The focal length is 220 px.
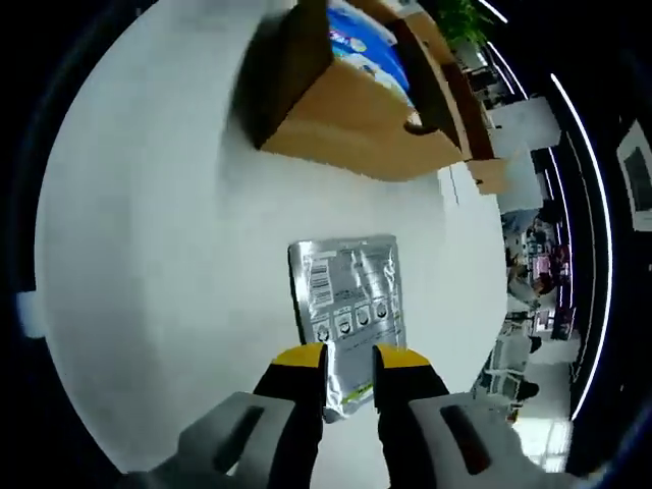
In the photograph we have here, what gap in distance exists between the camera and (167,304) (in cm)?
9.3

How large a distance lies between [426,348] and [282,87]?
0.318 meters

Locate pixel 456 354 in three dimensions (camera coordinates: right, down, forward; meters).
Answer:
(0.211, 0.189, 0.318)

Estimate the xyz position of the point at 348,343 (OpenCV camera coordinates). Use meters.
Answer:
(0.007, 0.080, 0.170)

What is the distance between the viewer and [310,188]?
6.48 inches

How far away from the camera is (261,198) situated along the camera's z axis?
0.455ft

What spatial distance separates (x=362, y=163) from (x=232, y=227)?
11.9cm

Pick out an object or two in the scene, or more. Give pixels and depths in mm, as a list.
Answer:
- silver foil pouch [346, 290]: 177 mm
- box [346, 111]: 107 mm

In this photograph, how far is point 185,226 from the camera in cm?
10.5

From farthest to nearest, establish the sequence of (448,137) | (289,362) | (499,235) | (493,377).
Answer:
(493,377), (499,235), (448,137), (289,362)

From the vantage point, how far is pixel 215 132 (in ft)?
0.384

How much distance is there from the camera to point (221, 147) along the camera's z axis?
0.120 meters

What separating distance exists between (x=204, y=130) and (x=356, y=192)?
142mm

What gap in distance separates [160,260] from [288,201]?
99 millimetres

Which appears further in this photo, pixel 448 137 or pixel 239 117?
pixel 448 137

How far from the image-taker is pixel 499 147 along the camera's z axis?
77.2 cm

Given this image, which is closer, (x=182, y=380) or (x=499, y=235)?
(x=182, y=380)

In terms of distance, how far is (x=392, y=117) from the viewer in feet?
0.369
